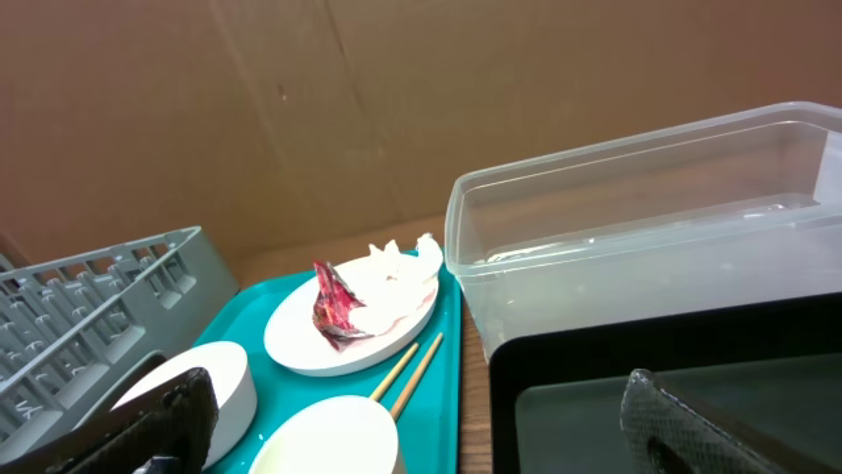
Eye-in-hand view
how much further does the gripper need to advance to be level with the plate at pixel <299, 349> About 263 mm.
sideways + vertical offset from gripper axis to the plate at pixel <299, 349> Left by 118 mm and down by 206 mm.
